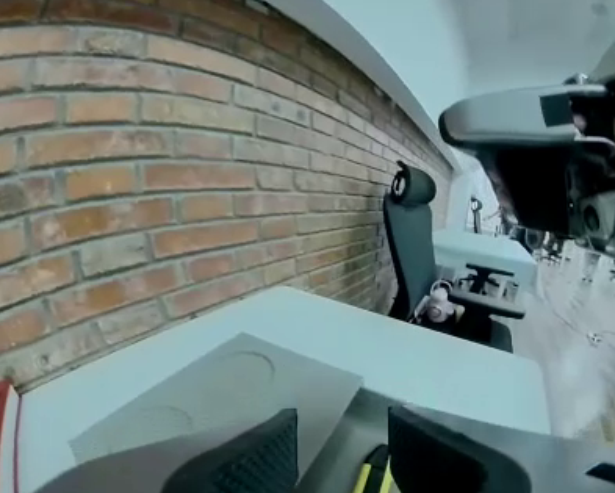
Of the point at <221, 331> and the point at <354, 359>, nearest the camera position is the point at <354, 359>.
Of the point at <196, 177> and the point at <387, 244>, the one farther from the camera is the point at <387, 244>.
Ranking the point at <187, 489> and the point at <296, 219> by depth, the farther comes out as the point at <296, 219>.
